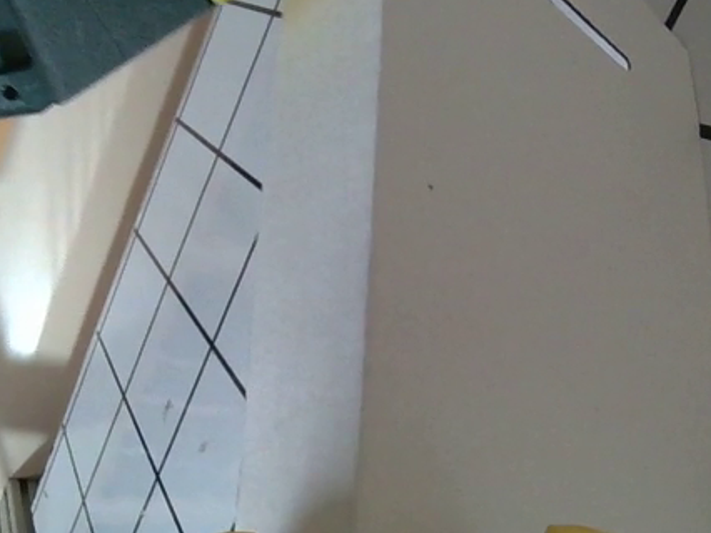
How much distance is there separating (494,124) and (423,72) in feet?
0.067

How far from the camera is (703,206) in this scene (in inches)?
7.49

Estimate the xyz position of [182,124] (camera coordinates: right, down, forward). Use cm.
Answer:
(-13.8, -11.3, 54.4)

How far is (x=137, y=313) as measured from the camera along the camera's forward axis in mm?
527

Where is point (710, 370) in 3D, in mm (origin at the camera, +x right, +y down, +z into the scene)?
(94, 27, 168)

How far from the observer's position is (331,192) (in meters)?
0.104

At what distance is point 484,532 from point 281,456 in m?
0.033

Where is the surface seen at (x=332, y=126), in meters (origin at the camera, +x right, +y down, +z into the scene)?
(-0.003, -0.022, 0.109)

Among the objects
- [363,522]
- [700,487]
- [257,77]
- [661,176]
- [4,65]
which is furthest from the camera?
[257,77]

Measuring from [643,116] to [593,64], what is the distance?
26mm

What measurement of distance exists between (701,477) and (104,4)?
0.161 metres

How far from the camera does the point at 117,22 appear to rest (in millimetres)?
118

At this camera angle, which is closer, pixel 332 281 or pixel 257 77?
pixel 332 281

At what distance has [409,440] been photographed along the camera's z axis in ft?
0.297

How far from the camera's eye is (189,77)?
556 millimetres

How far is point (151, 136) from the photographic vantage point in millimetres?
652

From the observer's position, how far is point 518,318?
0.116 meters

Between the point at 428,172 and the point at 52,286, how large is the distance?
0.640 meters

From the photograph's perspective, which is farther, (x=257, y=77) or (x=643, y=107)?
(x=257, y=77)

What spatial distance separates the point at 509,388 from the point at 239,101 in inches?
15.54

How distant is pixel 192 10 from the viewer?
0.384ft

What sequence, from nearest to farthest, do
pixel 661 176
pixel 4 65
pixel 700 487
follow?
pixel 4 65 → pixel 700 487 → pixel 661 176

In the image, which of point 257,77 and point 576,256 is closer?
point 576,256
